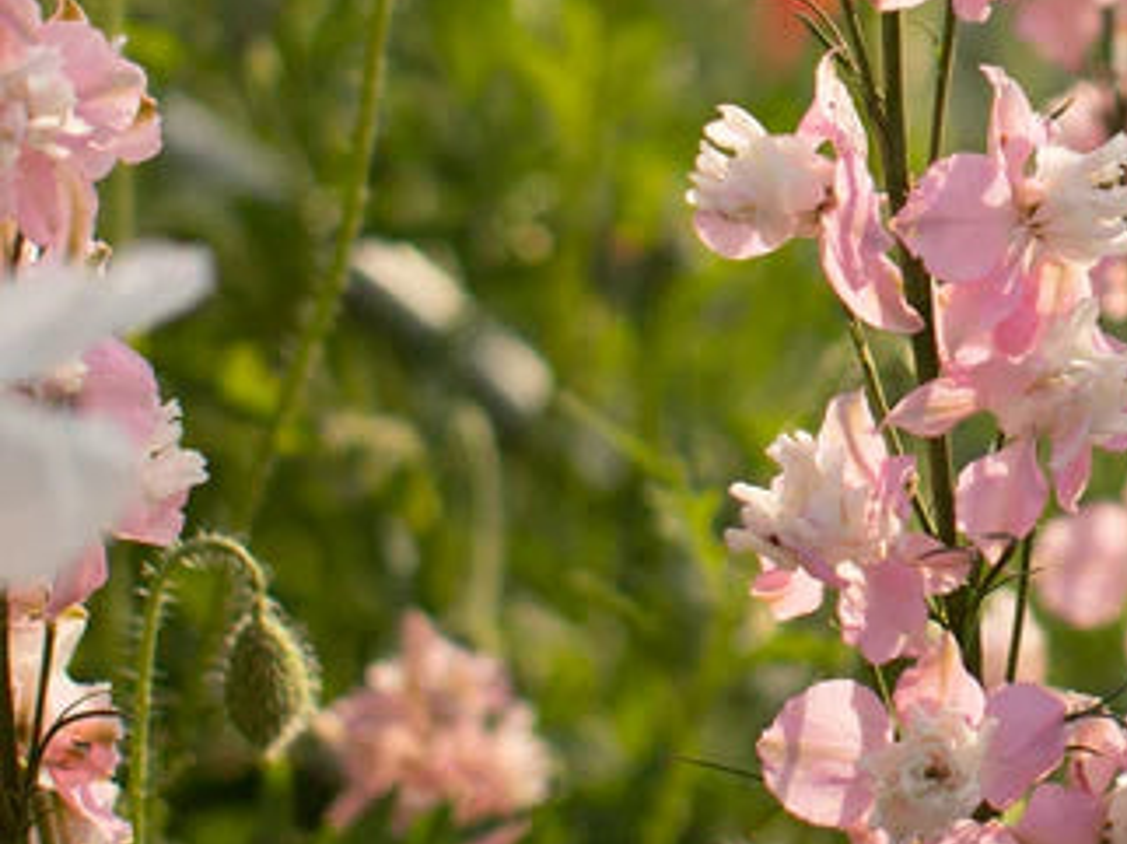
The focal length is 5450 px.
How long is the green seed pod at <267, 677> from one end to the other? 2.1 cm.
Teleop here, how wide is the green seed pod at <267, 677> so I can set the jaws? 1.2 cm.
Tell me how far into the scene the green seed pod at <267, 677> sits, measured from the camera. 69.6 cm.
